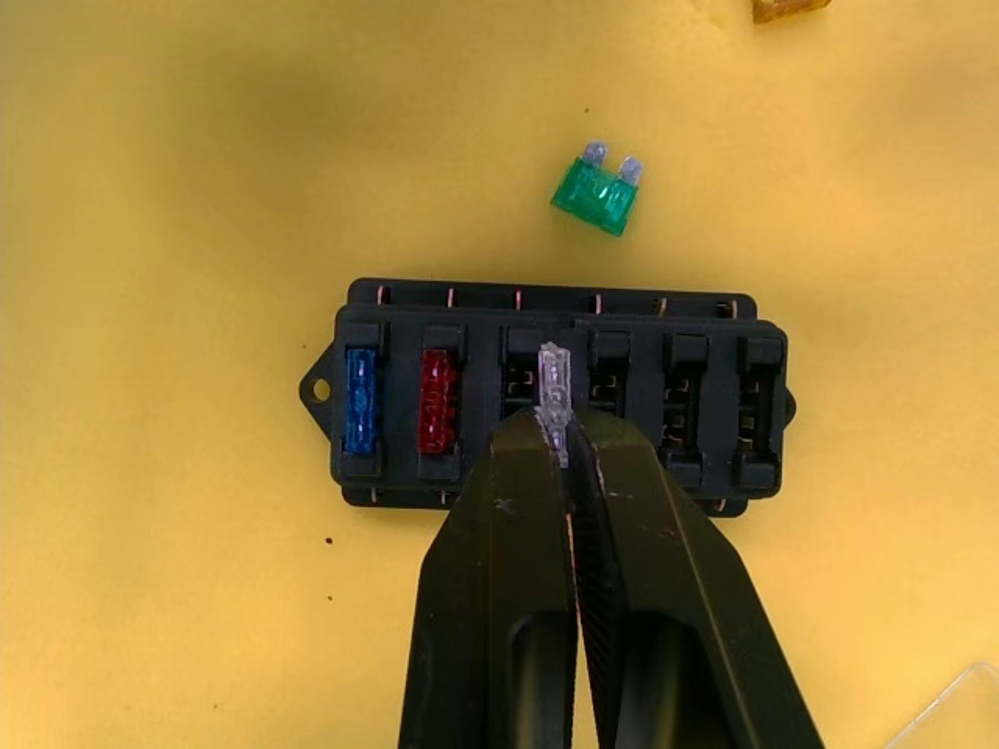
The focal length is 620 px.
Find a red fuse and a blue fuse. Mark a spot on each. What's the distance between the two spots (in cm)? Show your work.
Red fuse: pixel (434, 401), depth ~ 11.6 cm
Blue fuse: pixel (359, 401), depth ~ 11.5 cm
Gap across the image ~ 1.4 cm
Depth gap = 11.6 - 11.5 = 0.1 cm
Straight-line distance = sqrt(gap across the image**2 + depth gap**2) = sqrt(1.4**2 + 0.1**2) = 1.4 cm
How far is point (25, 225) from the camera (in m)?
0.137
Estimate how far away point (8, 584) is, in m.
0.140
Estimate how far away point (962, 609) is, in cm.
15.3
